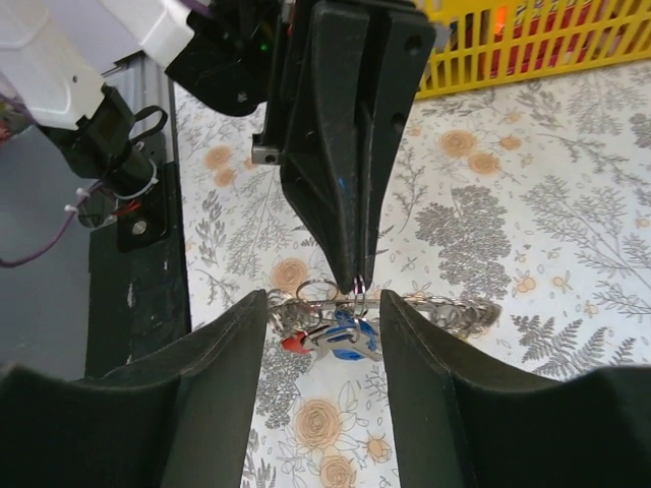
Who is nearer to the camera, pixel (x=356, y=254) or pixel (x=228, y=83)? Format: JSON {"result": "pixel (x=356, y=254)"}
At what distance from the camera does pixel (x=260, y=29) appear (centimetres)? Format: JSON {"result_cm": 25.5}
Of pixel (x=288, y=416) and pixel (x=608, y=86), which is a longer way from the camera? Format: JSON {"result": "pixel (x=608, y=86)"}
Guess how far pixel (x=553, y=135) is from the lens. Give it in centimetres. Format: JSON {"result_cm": 42.1}
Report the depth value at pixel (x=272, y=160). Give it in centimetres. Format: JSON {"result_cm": 22.9}
